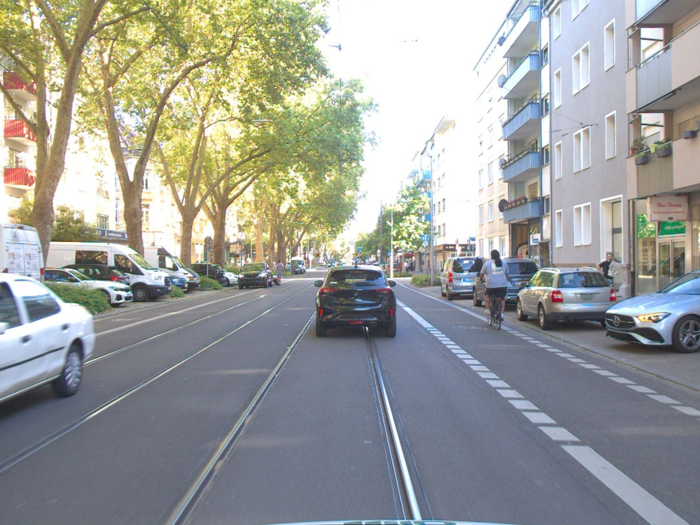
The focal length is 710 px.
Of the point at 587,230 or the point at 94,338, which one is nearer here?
the point at 94,338

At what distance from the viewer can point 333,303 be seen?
14.1 meters

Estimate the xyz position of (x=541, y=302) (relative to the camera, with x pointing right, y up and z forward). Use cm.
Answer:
(482, -97, 1770)

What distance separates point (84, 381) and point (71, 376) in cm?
27

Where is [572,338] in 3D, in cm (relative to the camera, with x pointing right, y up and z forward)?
(483, -157, 1525)

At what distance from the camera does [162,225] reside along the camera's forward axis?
7955 cm

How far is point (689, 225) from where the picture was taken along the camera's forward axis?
74.9 feet

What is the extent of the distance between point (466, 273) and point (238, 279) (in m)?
23.9

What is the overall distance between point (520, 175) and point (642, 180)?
21702mm

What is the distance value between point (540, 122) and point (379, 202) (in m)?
39.5

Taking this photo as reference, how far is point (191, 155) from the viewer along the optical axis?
49111 mm

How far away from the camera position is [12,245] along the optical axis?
16394mm

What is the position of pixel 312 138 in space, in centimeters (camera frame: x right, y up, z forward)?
(-244, 766, 4595)

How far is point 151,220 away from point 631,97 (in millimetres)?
62586

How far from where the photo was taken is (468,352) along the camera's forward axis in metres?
12.6

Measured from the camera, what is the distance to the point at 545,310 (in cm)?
1727

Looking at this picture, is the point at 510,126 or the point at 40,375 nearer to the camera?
the point at 40,375

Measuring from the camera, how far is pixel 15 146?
44.9 metres

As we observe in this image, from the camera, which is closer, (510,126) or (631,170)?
(631,170)

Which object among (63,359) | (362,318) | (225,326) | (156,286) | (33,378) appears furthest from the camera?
(156,286)

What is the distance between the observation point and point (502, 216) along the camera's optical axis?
51.1m

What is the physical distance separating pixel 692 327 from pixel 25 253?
1465cm

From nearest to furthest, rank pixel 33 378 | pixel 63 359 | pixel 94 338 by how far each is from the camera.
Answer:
1. pixel 33 378
2. pixel 63 359
3. pixel 94 338
